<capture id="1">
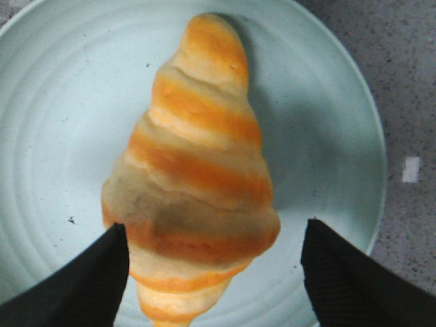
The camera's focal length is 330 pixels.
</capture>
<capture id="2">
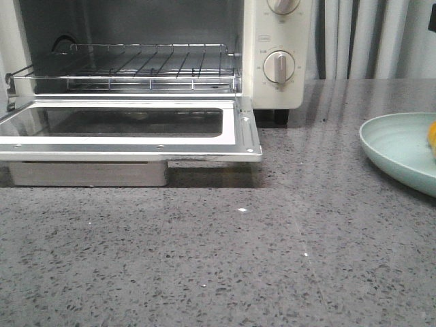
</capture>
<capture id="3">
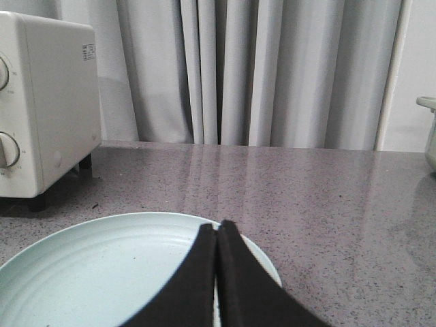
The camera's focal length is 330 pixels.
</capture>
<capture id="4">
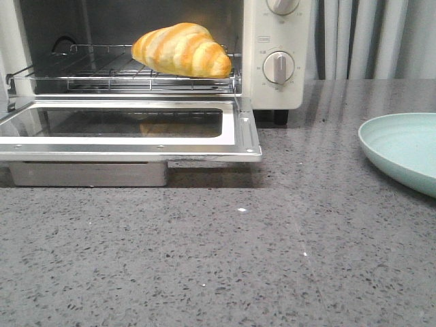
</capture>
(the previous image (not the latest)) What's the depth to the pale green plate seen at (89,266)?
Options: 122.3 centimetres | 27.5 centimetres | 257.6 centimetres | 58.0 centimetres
27.5 centimetres
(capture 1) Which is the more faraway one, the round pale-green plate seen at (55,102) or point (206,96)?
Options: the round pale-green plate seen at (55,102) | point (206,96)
the round pale-green plate seen at (55,102)
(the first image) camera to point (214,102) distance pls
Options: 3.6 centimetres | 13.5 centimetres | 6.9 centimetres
13.5 centimetres
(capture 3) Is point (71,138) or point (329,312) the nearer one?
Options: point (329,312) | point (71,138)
point (329,312)
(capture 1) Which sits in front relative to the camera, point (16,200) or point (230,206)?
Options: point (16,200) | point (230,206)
point (230,206)
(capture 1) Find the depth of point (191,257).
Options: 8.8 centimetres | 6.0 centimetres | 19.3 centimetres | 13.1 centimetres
13.1 centimetres
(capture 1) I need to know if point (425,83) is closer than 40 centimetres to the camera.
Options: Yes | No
Yes
